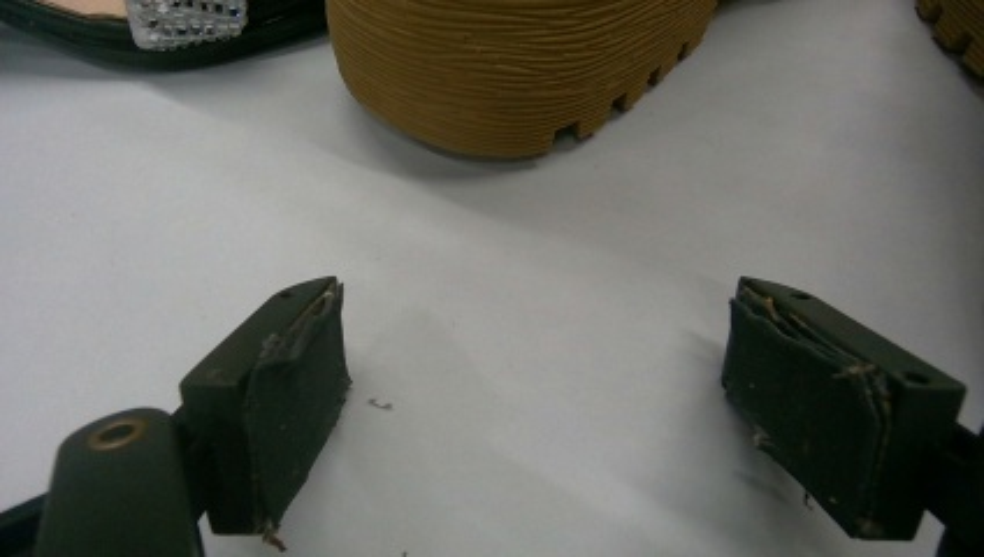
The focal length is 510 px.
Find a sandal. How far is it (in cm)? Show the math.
Pixel: (149, 33)
Opposite edges: (33, 34), (316, 34)
Size in the image = 316 - 33 = 283 px
Physical size ≈ 9.0 cm
Depth = focal length × physical size / size in the image = 510 × 9.0 / 283 = 16.2 cm
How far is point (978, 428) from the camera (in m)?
0.093
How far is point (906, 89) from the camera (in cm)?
15.5
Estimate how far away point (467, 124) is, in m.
0.124
